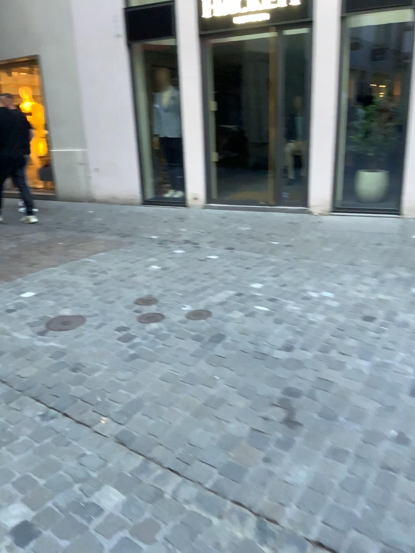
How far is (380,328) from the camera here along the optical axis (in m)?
2.86

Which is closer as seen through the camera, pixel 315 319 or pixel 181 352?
pixel 181 352

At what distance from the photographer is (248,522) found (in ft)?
5.11

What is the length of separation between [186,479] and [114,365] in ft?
3.11

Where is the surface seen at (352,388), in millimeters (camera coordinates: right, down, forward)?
(706, 574, 2236)

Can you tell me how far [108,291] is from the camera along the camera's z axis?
3.61 metres

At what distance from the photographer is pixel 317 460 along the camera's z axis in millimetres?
1797

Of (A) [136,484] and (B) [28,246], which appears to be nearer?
(A) [136,484]

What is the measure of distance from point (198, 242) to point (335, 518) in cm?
362

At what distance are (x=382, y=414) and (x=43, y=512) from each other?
143 cm

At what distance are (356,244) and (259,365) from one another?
2.68 meters

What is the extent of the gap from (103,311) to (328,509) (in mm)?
2095

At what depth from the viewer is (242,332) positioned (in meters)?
2.85

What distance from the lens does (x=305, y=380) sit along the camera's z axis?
2328 mm

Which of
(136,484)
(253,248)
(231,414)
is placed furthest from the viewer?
(253,248)

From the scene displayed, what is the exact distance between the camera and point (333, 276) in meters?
3.77

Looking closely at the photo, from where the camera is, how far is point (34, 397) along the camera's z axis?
228cm

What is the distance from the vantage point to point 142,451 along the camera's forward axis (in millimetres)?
1896

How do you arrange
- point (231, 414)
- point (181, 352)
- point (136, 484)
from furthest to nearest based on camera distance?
1. point (181, 352)
2. point (231, 414)
3. point (136, 484)

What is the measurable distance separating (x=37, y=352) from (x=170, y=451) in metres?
1.23

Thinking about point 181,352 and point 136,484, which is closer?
point 136,484

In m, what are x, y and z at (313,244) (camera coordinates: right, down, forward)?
(1.10, -0.27, 4.74)

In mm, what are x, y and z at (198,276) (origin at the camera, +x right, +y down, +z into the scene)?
(-65, 51, 3854)
